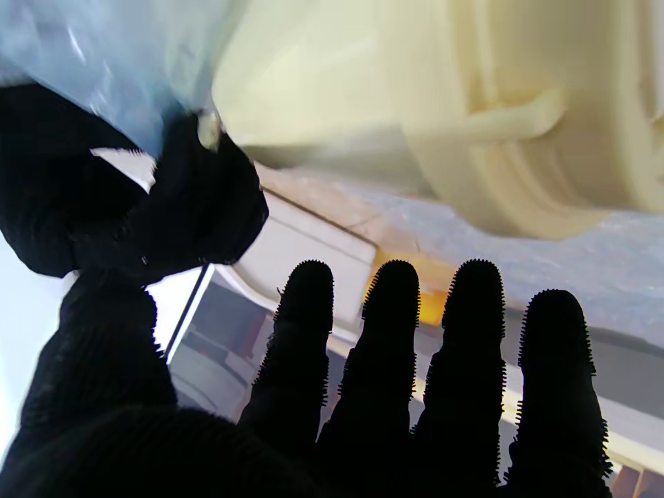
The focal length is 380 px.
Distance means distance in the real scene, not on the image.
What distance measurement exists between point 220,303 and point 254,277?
70.9 cm

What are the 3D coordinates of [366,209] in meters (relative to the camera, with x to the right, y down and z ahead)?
(0.037, -0.041, 0.395)

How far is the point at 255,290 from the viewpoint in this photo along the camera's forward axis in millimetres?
455

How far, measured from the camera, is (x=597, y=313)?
40.2 cm

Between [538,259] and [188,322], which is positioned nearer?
[538,259]

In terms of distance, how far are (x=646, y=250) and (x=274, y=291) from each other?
359 mm

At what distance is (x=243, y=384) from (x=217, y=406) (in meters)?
0.100

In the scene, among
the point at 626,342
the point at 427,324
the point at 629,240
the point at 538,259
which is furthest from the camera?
the point at 427,324

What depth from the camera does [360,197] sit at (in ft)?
1.224

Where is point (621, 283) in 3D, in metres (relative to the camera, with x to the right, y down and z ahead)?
(0.240, 0.028, 0.296)

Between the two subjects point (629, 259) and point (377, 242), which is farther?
point (377, 242)

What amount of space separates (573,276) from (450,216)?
0.128 metres

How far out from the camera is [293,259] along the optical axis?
475 millimetres

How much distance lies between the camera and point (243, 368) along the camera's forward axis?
3.106 ft

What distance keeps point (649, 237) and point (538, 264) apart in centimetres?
12.1

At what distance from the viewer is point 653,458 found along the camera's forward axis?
35.2 cm

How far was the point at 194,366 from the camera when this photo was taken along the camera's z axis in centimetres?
107.3

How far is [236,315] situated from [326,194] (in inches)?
29.15

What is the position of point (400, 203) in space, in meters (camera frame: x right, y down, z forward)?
(0.062, -0.041, 0.338)

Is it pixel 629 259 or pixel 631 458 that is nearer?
pixel 629 259

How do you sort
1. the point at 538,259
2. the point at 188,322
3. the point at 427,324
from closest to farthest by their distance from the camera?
the point at 538,259, the point at 427,324, the point at 188,322

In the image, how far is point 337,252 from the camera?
0.497 meters

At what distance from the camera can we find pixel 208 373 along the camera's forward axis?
1.027 meters
